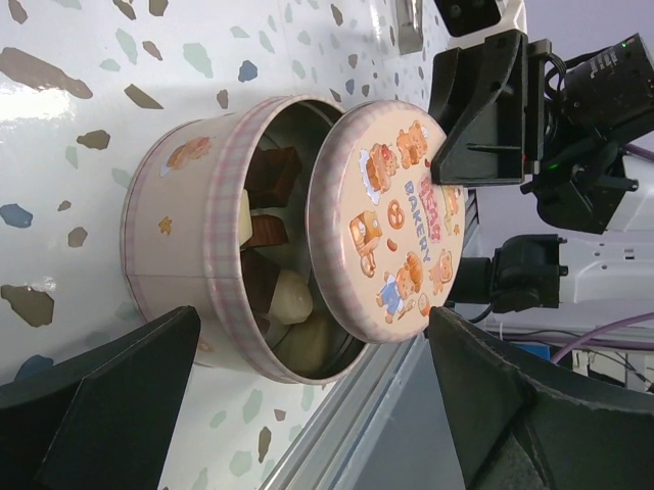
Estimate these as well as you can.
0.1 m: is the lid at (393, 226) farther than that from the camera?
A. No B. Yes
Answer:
B
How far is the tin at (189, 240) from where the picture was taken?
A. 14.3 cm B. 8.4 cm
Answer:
A
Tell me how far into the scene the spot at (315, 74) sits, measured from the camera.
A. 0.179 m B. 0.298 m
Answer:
B
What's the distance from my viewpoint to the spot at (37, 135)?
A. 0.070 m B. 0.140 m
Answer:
B
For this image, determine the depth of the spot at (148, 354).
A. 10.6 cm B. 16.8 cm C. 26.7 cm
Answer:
A
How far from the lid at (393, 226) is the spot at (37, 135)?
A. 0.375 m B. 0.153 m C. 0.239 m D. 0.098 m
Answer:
B
